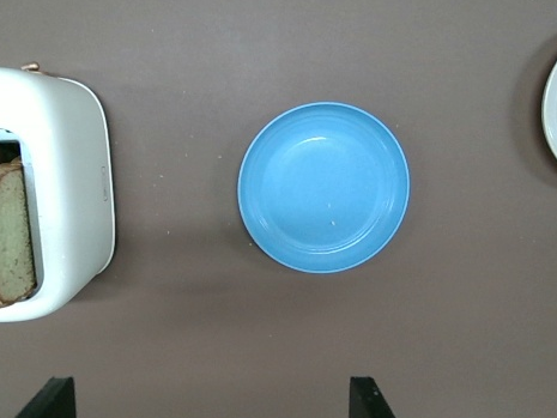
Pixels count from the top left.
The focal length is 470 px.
If you measured straight from the surface at (x=59, y=358) to the surface at (x=527, y=317) with a ruler, what would you get?
60.3 centimeters
How far does the surface at (x=480, y=175) sit from the surface at (x=132, y=315)?
46.1 centimeters
the depth at the surface at (x=132, y=315)?
56.8 centimeters
If I'm looking through this camera, how far away is the surface at (x=480, y=175)?
57.9 centimeters
